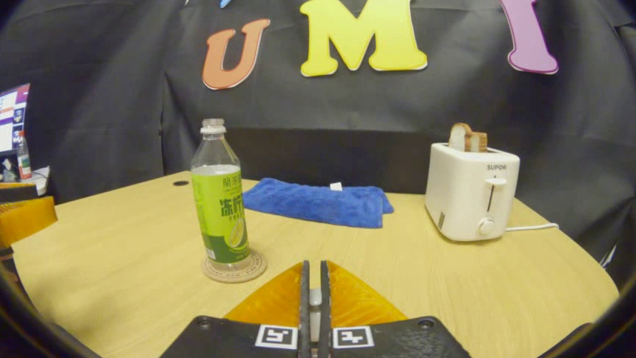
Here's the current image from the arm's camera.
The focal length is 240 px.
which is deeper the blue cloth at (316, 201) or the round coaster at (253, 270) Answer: The blue cloth
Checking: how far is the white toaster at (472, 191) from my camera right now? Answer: 32.6 cm
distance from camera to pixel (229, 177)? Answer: 24.4 cm
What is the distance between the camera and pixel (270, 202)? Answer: 54.1 cm
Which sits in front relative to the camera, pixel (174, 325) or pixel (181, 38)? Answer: Pixel (174, 325)
